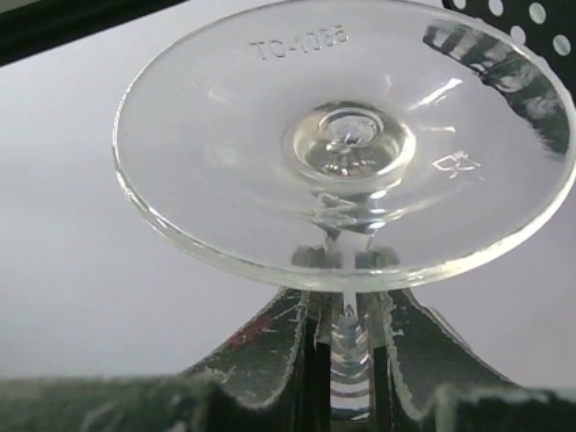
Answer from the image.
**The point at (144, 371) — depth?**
The depth is 77.3 cm.

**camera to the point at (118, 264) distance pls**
The point at (118, 264) sits about 80.3 cm away.

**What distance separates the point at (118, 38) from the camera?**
87.2 cm from the camera.

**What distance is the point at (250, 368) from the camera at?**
Roughly 8.0 cm.

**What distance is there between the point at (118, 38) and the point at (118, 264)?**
Roughly 32.6 cm.

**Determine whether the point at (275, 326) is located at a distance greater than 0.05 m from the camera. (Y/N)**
Y.

